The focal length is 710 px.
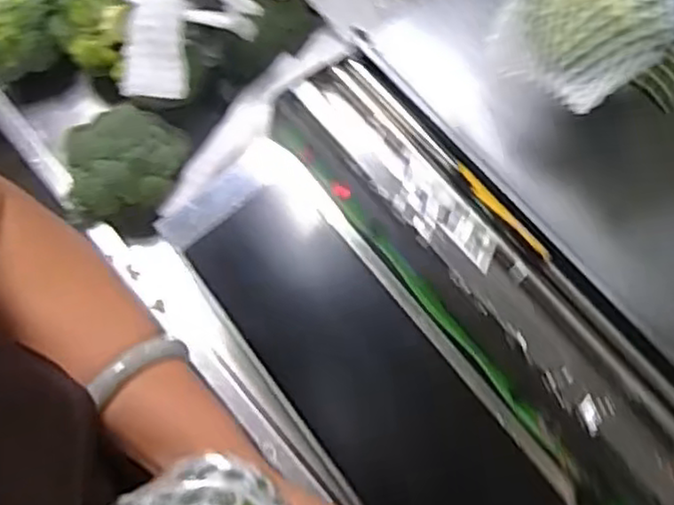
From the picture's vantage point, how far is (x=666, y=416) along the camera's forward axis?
54.9cm

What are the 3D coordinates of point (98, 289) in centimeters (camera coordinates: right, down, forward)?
(-13.1, 1.7, 42.6)

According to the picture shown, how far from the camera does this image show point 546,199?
2.070ft

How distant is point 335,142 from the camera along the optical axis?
0.661 metres

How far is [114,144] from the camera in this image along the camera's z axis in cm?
76.3

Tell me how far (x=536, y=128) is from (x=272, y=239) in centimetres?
27.8

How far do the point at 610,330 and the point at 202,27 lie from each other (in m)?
0.539

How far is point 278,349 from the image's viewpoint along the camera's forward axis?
0.745 m

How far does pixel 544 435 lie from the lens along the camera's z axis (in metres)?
0.590

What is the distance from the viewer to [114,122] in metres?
0.771

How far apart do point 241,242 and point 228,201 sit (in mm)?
44

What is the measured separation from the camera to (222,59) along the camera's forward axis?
83.3 centimetres

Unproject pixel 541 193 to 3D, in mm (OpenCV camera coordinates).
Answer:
(190, -56, 634)

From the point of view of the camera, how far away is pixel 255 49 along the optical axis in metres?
0.841

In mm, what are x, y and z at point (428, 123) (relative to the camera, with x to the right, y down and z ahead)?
(89, -125, 656)
